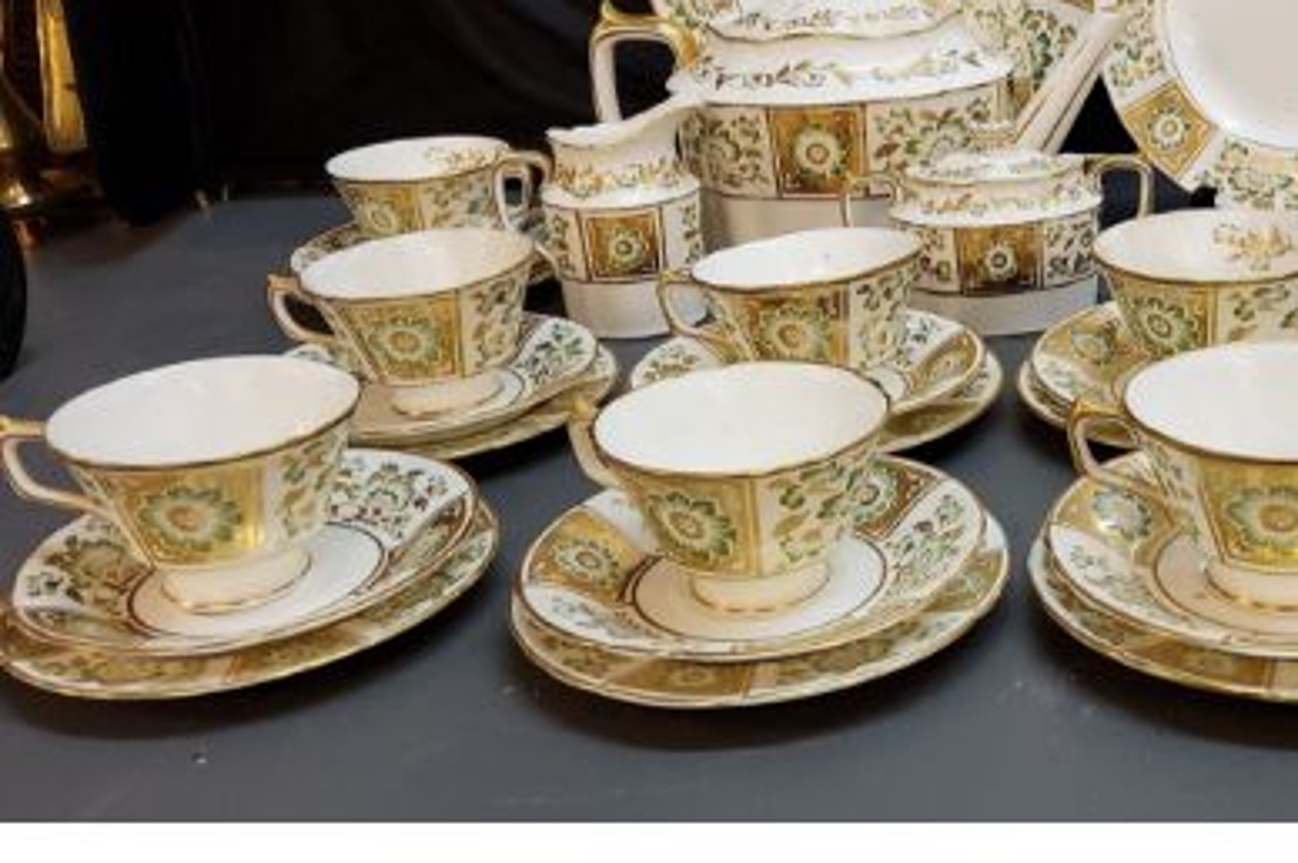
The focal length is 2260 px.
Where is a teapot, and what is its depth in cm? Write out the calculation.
Pixel: (834, 91)
Endpoints: (600, 105), (1095, 71)
Apparent span = sqrt((1095 - 600)^2 + (105 - 71)^2) = 496 px
Real span ≈ 21.6 cm
Distance from the camera = focal length * real span / apparent span = 2260 * 21.6 / 496 = 98.4 cm
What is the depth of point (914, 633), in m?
0.698
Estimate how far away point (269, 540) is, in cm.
74.5
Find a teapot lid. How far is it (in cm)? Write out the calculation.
Pixel: (831, 1)
Endpoints: (710, 25), (941, 15)
Apparent span = sqrt((941 - 710)^2 + (25 - 15)^2) = 231 px
Real span ≈ 10.2 cm
Distance from the camera = focal length * real span / apparent span = 2260 * 10.2 / 231 = 99.8 cm
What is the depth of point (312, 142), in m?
1.322
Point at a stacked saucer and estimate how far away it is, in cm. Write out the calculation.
Pixel: (751, 546)
Endpoints: (516, 577), (991, 520)
Apparent span = sqrt((991 - 516)^2 + (577 - 520)^2) = 478 px
Real span ≈ 15.2 cm
Distance from the camera = focal length * real span / apparent span = 2260 * 15.2 / 478 = 71.9 cm
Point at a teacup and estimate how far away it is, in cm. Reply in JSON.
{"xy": [1276, 459], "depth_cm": 68.1}
